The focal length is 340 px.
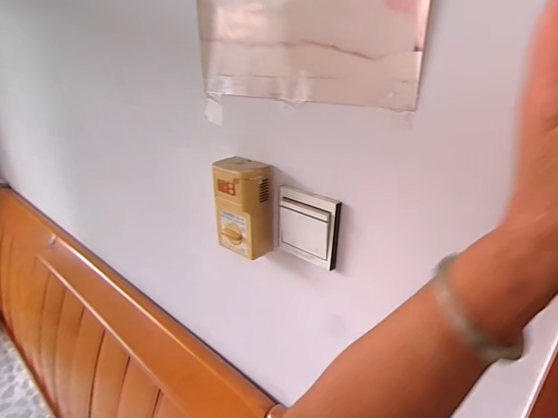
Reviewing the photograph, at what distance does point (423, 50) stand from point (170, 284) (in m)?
1.217

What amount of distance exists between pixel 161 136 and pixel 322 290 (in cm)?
96.8

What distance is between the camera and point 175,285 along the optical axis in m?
1.315

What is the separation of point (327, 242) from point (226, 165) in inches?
6.45

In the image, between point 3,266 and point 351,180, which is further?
point 3,266

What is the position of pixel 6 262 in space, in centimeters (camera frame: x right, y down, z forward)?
(-112.3, 21.9, 141.5)

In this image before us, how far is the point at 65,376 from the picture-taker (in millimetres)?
1082

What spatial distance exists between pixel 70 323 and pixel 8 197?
2.734 feet

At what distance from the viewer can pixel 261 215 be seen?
0.450m

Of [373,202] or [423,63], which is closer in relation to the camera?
[423,63]

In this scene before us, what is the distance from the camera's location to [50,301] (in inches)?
43.97

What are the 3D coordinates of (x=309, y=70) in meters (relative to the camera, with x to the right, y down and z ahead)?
(0.033, -0.148, 0.366)

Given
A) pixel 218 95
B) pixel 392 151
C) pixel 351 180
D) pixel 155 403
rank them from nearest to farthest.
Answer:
pixel 392 151, pixel 351 180, pixel 218 95, pixel 155 403

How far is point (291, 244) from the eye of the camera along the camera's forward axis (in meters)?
0.440

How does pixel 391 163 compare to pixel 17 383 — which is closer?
pixel 391 163

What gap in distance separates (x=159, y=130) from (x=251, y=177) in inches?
43.95

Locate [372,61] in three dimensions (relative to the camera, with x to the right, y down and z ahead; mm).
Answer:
(88, -138, 320)

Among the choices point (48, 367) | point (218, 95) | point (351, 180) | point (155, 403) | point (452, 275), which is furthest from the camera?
point (48, 367)

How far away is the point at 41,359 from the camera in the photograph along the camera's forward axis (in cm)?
118.0

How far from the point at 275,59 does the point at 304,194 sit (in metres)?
0.156

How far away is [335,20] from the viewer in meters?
0.330

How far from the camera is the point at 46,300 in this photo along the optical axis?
1.105 meters

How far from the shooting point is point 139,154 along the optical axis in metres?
1.374
